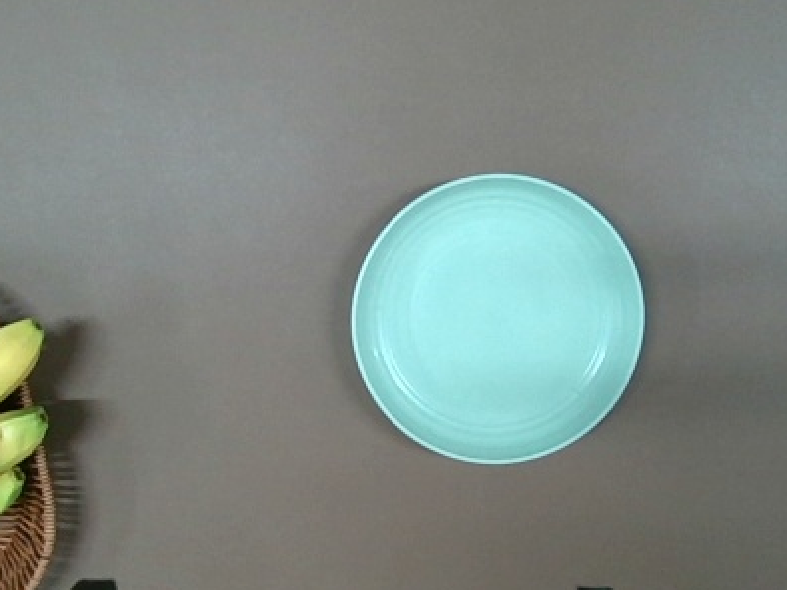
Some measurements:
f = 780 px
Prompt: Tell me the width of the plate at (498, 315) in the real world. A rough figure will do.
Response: Best guess: 20 centimeters.

